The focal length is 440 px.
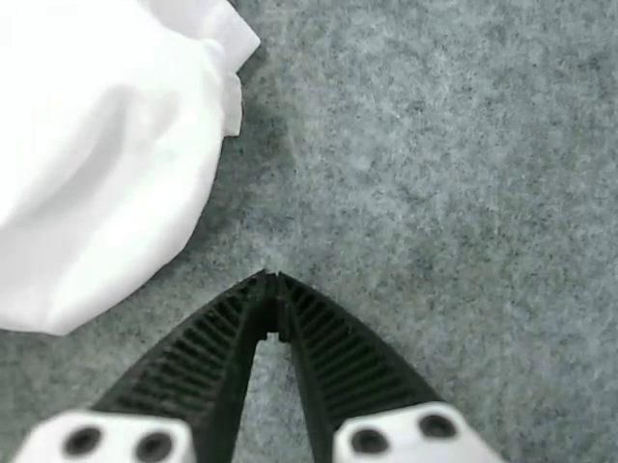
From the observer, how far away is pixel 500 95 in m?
0.139

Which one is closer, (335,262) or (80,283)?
(80,283)

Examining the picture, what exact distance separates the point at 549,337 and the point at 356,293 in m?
0.061

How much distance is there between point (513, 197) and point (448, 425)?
8.6cm

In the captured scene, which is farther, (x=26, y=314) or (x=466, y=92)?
(x=466, y=92)

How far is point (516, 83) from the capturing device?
0.456 feet

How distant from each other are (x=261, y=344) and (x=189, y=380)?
5.0cm

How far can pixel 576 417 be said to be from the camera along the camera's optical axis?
13.5cm

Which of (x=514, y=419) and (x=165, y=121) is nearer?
(x=165, y=121)

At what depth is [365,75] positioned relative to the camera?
0.139m

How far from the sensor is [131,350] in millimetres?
138

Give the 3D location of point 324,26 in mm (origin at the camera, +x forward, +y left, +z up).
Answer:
(139, -7, 63)

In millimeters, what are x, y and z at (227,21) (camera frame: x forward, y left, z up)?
(132, 23, 61)

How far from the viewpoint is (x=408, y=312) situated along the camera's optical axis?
0.136 metres

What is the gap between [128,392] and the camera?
85 mm

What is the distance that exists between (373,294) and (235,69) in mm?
83

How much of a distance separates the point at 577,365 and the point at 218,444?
0.369ft

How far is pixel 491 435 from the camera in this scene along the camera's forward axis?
0.440 ft

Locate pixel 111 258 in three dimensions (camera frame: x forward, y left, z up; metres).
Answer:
(0.115, 0.050, -0.008)

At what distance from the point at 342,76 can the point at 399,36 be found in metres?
0.022

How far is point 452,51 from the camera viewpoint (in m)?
0.139
